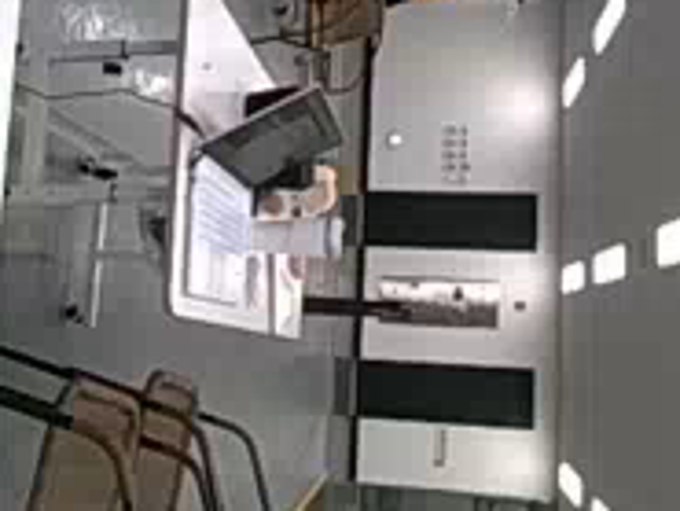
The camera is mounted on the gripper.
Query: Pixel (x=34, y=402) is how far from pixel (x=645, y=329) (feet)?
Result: around 19.0 ft
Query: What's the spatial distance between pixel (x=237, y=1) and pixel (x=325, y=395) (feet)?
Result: around 17.6 ft
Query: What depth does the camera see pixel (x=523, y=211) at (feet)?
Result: around 30.2 ft
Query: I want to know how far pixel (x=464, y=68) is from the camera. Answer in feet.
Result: around 29.2 ft
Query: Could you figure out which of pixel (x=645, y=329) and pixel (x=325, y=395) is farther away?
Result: pixel (x=325, y=395)
